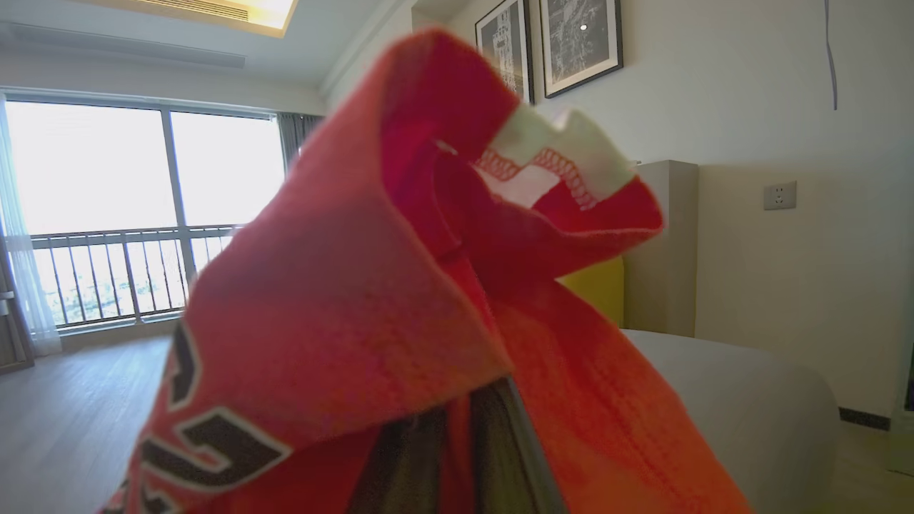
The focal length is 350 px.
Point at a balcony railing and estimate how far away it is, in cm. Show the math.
Location: (118, 273)
Edge pixels: (133, 230), (139, 321)
Size in pixels = √((139 − 133)² + (321 − 230)²) = 91 px
Physical size ≈ 74.0 cm
Distance from the camera = focal length × physical size ÷ size in pixels = 350 × 74.0 ÷ 91 = 284.6 cm
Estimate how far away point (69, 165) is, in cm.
254.6
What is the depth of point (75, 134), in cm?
256.6
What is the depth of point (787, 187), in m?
0.977
